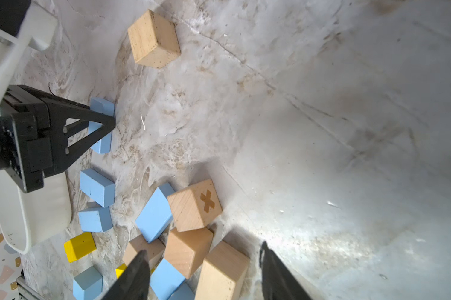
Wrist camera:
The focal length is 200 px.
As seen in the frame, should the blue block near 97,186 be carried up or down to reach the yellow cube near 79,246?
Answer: down
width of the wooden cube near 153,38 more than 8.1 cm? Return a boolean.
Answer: false
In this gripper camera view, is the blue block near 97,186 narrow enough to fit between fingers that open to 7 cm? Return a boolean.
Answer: true
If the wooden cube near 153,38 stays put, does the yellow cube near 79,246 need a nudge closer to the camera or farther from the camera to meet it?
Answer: closer
